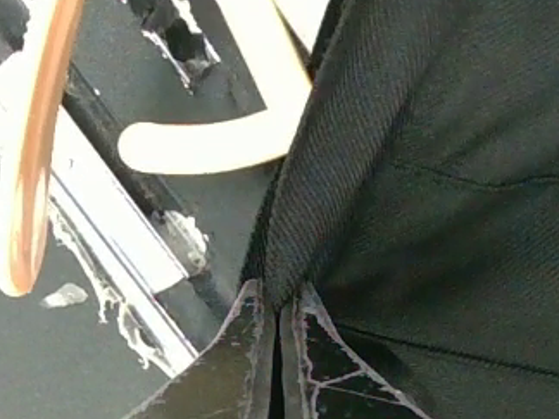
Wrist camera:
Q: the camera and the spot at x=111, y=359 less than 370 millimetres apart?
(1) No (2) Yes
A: 2
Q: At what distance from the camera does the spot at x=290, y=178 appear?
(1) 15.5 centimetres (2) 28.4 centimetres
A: 1
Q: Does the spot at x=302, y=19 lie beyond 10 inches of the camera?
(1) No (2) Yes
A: 1
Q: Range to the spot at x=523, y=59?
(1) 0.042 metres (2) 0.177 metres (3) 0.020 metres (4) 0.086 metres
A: 2
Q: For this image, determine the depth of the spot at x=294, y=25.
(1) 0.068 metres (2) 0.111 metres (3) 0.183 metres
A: 3
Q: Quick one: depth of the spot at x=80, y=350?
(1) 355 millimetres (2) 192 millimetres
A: 2
